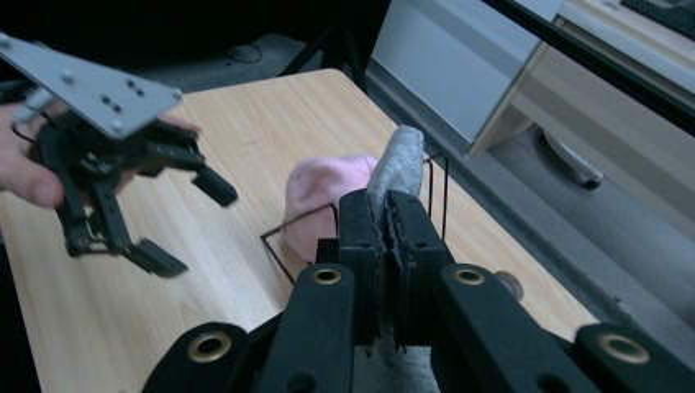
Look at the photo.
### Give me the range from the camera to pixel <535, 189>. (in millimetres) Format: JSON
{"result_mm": 1645}

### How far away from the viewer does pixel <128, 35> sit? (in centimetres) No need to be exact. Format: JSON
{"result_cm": 135}

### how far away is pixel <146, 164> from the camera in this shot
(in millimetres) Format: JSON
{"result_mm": 270}

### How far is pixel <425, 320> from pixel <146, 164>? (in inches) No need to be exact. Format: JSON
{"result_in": 10}

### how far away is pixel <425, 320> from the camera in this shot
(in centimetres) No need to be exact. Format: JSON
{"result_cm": 8}

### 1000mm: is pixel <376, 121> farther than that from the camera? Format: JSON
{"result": false}

